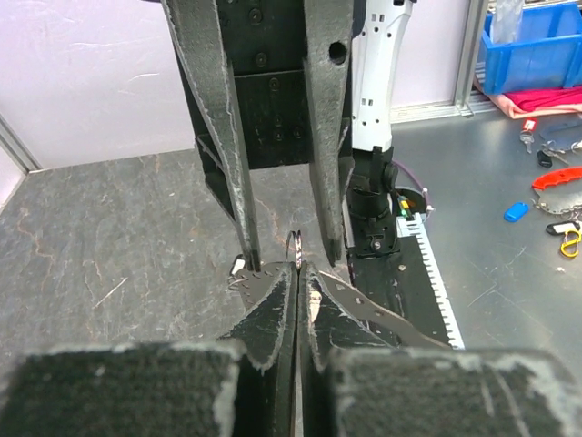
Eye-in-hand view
| camera proximity the spot at pixel (x=446, y=184) vs the spot at pixel (x=256, y=48) | The spot at pixel (x=256, y=48). |
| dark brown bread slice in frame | NO. |
| pixel of the blue bin | (x=544, y=45) |
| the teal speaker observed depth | No teal speaker visible. |
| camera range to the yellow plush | Yellow plush not visible. |
| the spot at pixel (x=381, y=147) or the spot at pixel (x=501, y=30) in front | The spot at pixel (x=381, y=147). |
